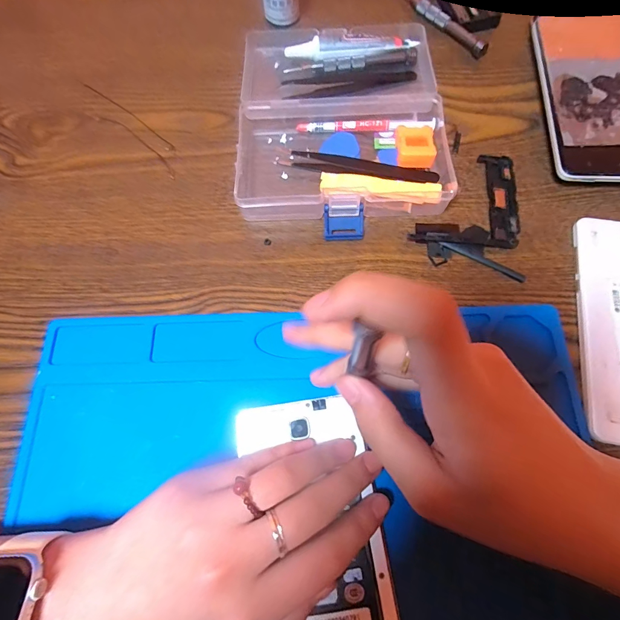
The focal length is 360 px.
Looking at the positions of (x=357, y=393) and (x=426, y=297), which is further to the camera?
(x=357, y=393)

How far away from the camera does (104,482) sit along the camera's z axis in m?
0.204

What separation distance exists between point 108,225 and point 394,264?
205 millimetres

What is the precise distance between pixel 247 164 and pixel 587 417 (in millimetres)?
274

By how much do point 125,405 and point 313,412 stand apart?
114 mm

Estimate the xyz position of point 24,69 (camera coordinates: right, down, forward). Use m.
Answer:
(-0.253, -0.213, 0.318)

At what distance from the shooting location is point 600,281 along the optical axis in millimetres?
225

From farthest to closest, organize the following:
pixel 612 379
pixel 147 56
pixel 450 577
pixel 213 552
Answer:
1. pixel 147 56
2. pixel 612 379
3. pixel 450 577
4. pixel 213 552

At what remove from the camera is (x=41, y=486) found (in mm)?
202

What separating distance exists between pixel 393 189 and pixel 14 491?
0.298 metres

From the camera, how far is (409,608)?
177 millimetres

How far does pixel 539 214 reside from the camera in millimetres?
248

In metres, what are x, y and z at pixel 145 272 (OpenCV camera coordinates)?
(-0.111, -0.026, 0.242)

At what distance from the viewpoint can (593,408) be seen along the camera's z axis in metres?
0.202

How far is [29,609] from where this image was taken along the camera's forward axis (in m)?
0.144

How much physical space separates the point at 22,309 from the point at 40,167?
4.73 inches

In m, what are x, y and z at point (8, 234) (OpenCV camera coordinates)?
(-0.219, -0.054, 0.259)

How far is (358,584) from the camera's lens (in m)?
0.178

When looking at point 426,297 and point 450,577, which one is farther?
point 450,577

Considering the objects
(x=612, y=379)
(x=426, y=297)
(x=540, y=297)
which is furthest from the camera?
(x=540, y=297)

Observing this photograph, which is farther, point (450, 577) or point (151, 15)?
point (151, 15)

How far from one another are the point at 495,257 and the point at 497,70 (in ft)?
0.567

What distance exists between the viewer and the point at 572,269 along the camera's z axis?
0.765ft
